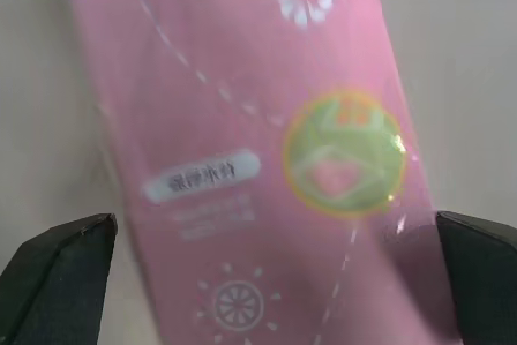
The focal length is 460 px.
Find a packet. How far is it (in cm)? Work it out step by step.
Position in the image: (269, 195)
Endpoints: (132, 243), (423, 169)
Span in the image = sqrt((423 - 132)^2 + (243 - 169)^2) = 300 px
Real span: about 5.9 cm
Distance = focal length * real span / span in the image = 460 * 5.9 / 300 = 9.0 cm
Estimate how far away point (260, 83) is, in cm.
8.7
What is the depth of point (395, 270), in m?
0.089
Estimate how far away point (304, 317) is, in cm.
8.7
